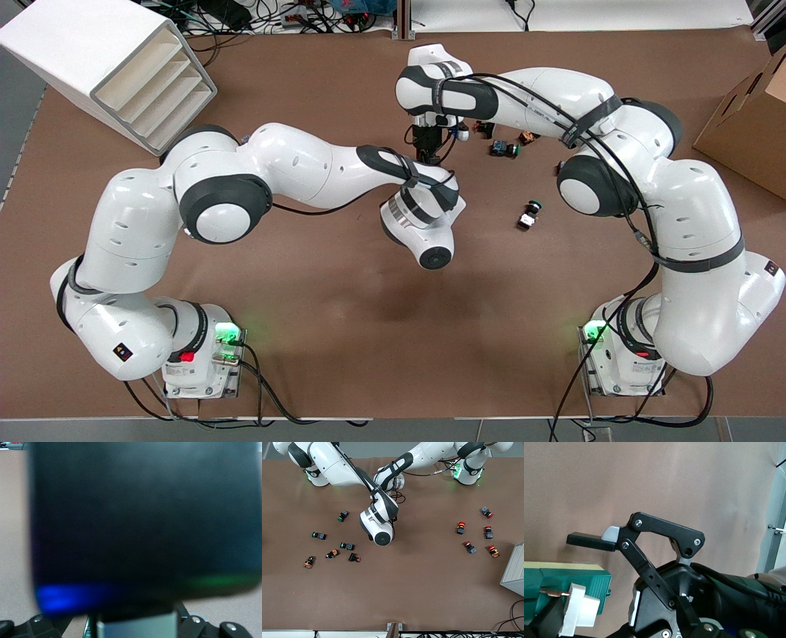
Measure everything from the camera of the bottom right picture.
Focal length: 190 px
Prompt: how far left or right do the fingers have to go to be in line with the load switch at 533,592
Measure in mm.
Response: left 51

